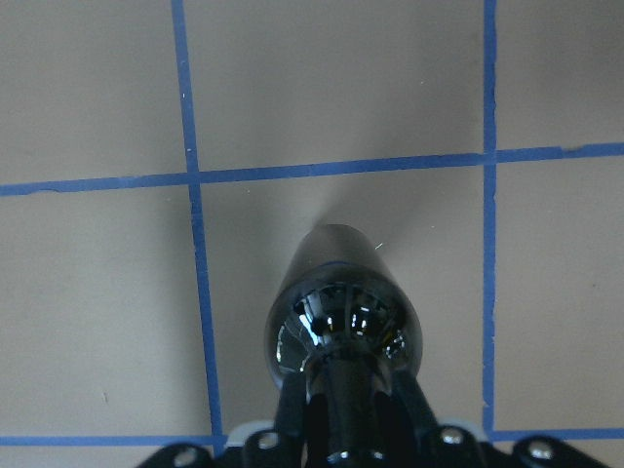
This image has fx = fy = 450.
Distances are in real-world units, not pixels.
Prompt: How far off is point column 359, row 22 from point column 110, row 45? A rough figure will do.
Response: 202 mm.

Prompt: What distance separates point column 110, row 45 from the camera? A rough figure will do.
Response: 366 mm.

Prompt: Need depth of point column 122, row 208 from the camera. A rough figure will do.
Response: 387 mm.

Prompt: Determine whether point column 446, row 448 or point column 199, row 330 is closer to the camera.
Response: Point column 446, row 448.

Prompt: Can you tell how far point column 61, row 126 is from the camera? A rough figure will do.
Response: 380 mm.

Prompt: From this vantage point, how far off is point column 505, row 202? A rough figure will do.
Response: 360 mm.

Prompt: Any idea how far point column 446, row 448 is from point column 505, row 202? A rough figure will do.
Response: 289 mm.

